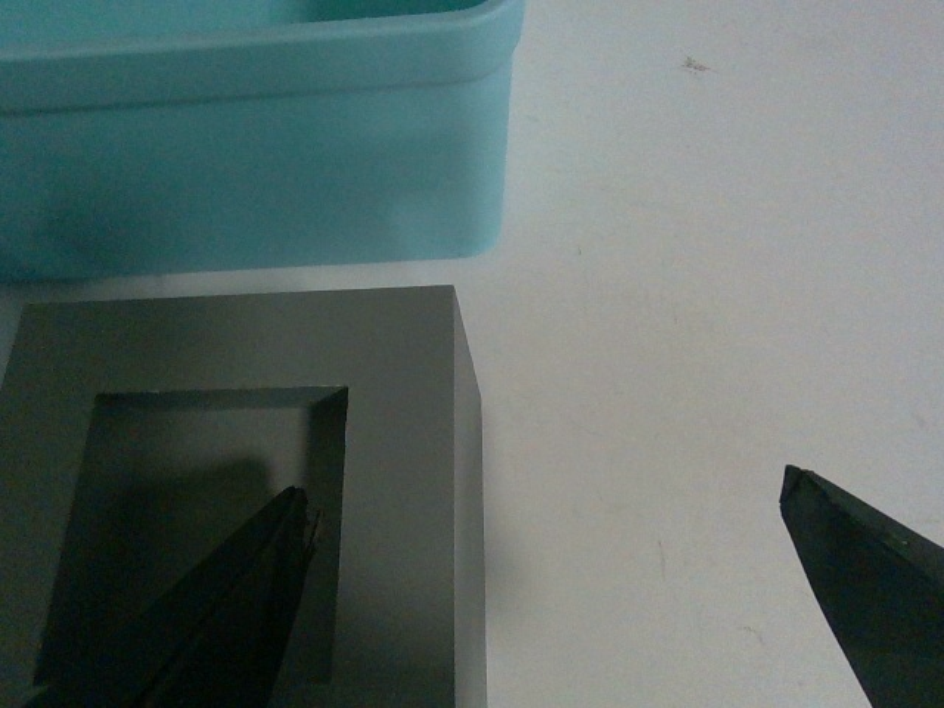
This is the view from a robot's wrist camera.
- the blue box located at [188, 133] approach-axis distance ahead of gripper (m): 0.067
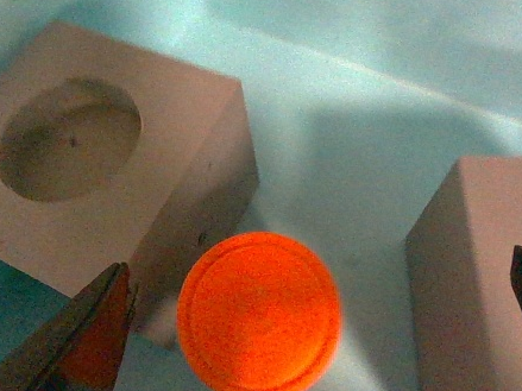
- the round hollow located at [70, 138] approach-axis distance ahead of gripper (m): 0.081
